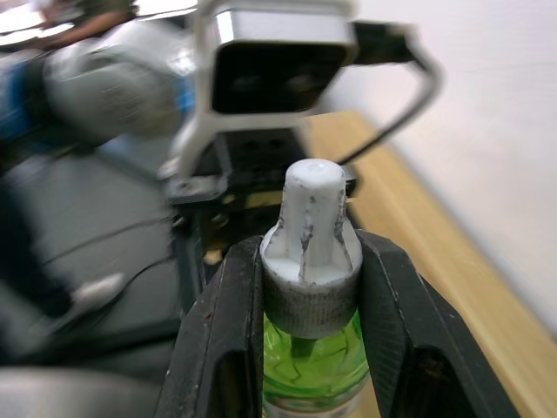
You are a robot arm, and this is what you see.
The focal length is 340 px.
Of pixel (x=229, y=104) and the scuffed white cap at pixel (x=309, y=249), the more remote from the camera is pixel (x=229, y=104).
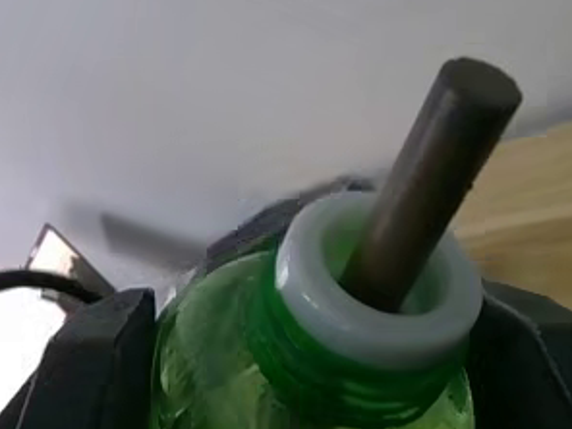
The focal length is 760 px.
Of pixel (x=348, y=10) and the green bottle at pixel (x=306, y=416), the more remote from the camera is pixel (x=348, y=10).
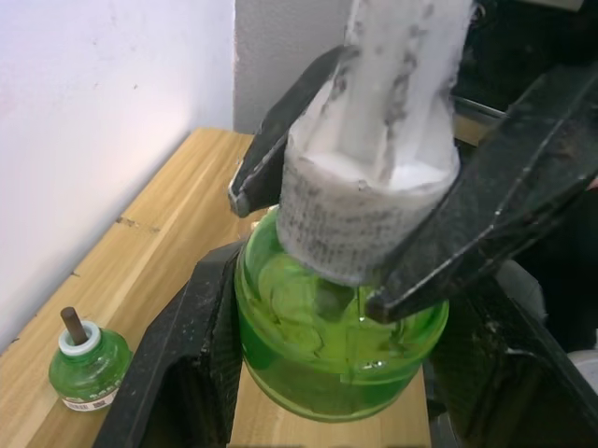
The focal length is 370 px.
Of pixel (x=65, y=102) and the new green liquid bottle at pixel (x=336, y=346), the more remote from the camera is pixel (x=65, y=102).
